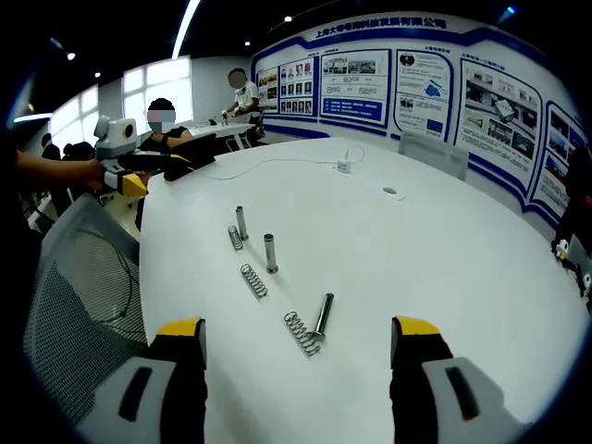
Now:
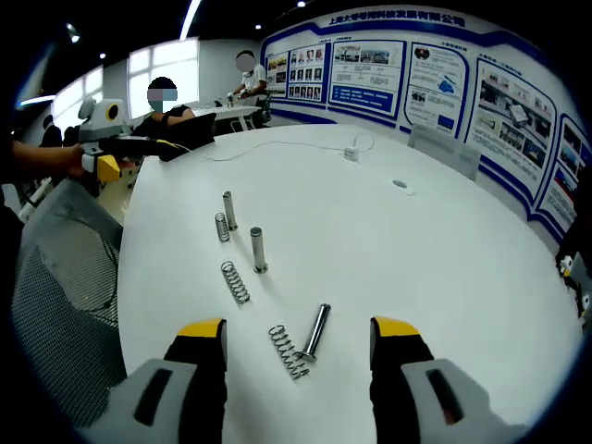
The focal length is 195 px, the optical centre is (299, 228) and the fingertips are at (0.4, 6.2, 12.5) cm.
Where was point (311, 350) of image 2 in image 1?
[320, 329]
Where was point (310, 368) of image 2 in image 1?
[320, 345]
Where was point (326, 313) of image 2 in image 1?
[330, 300]
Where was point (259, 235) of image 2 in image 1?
[271, 240]
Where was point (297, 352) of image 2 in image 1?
[309, 333]
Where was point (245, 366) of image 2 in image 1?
[265, 348]
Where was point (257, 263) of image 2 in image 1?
[270, 264]
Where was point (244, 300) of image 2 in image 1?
[263, 294]
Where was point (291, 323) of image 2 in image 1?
[302, 310]
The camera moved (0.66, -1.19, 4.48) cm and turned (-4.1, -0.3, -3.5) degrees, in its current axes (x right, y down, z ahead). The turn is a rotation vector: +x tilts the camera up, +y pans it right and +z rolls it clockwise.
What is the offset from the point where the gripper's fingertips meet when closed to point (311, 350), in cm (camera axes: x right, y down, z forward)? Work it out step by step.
Match in image 1: (320, 329)
Lens distortion: too large to triangulate
Depth by eye: about 14.3 cm
Right of the camera: about 1.0 cm
Down from the camera: about 10.3 cm
Offset = (right, down, depth) - fingertips = (1.0, 10.3, 14.3) - (0.4, 6.2, 12.5) = (0.6, 4.1, 1.8) cm
Between the fingers? no
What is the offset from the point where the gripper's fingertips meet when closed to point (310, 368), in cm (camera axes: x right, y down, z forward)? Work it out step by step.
Match in image 1: (320, 345)
Lens distortion: too large to triangulate
Depth by eye: about 13.7 cm
Right of the camera: about 0.9 cm
Down from the camera: about 12.1 cm
Offset = (right, down, depth) - fingertips = (0.9, 12.1, 13.7) - (0.4, 6.2, 12.5) = (0.5, 5.9, 1.2) cm
Between the fingers? no
